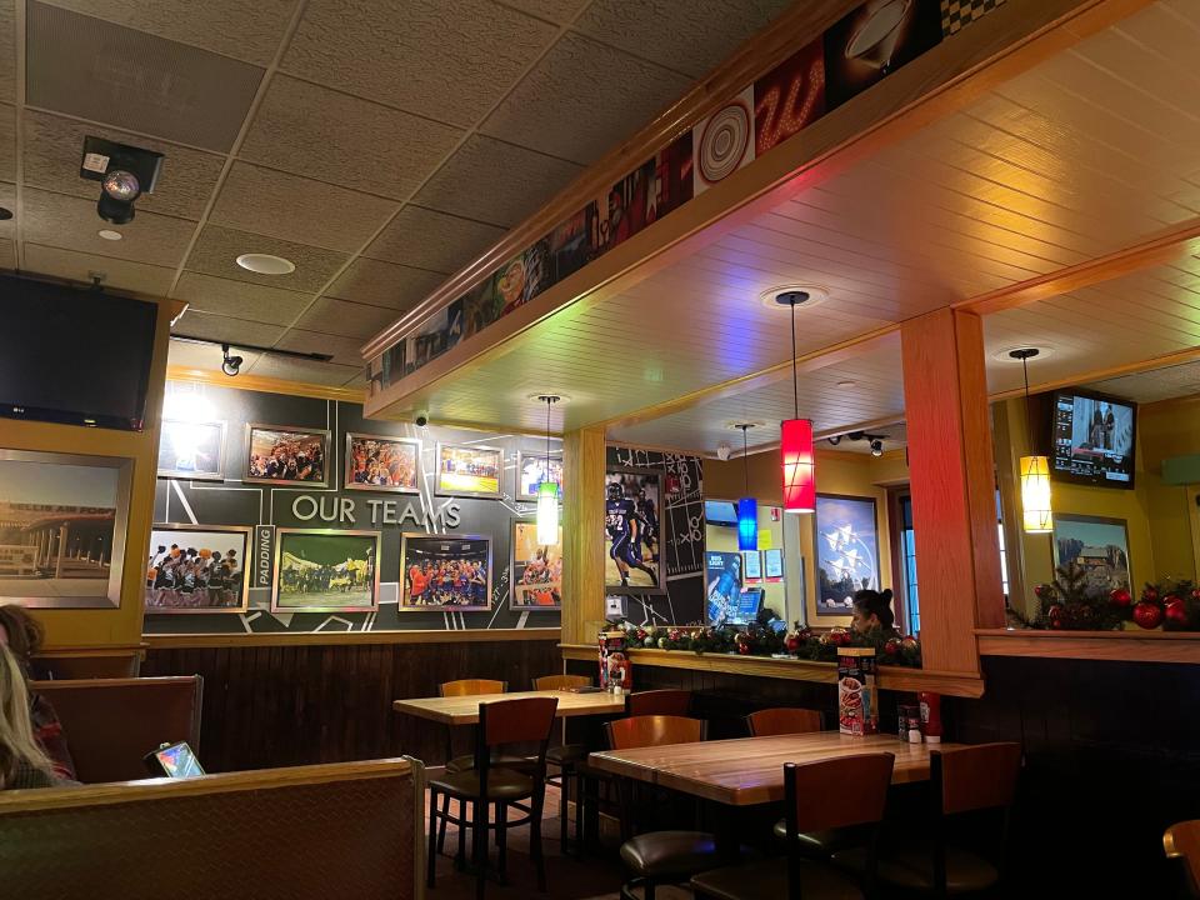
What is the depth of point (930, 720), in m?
3.469
